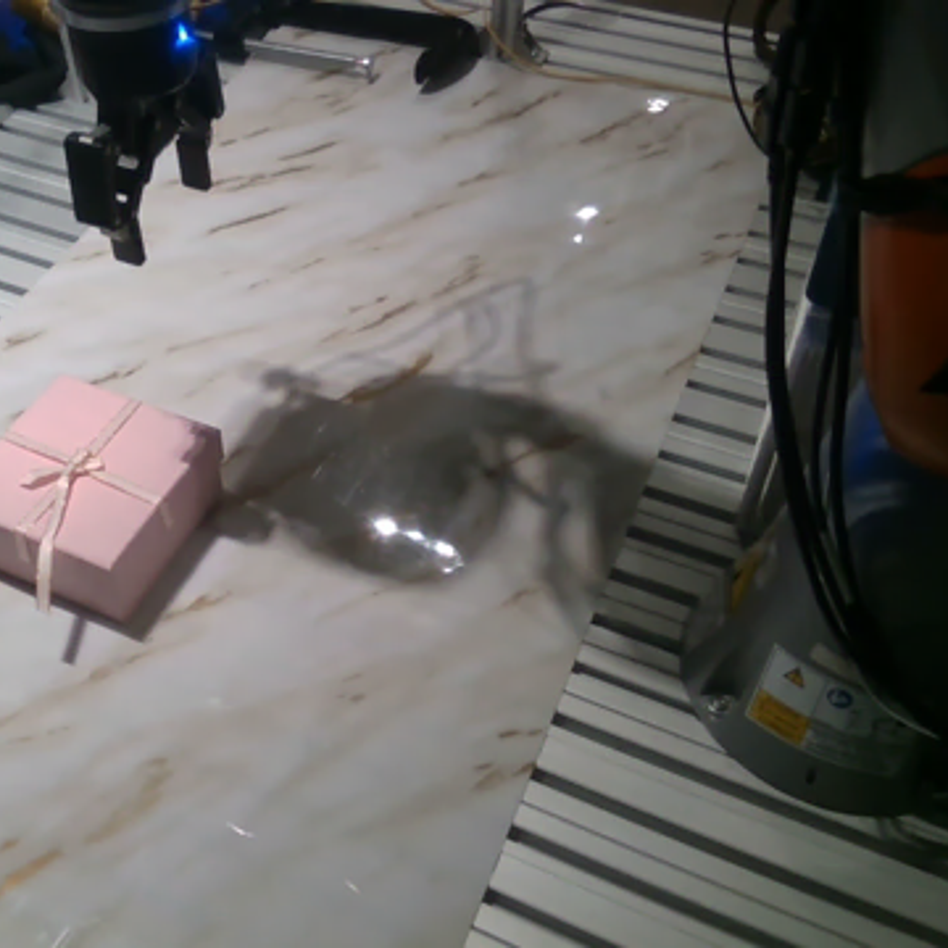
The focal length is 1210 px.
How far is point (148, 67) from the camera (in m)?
0.715
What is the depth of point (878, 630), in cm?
67.4
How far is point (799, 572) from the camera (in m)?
0.699
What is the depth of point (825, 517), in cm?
68.5
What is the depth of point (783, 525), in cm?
71.1
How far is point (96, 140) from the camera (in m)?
0.724
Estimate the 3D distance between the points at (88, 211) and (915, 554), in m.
0.523
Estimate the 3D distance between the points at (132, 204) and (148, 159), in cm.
3.0
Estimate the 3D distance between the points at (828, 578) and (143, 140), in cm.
48.5
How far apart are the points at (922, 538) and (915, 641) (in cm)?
5.8
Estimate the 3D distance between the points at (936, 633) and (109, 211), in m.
0.537
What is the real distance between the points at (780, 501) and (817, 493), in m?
0.029
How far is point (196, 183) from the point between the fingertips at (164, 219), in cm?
4.3
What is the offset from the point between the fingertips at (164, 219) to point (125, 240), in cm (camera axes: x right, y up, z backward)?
-1.9, -2.4, 5.1
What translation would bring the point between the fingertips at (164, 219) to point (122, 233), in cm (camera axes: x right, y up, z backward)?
-2.0, -2.0, 5.7
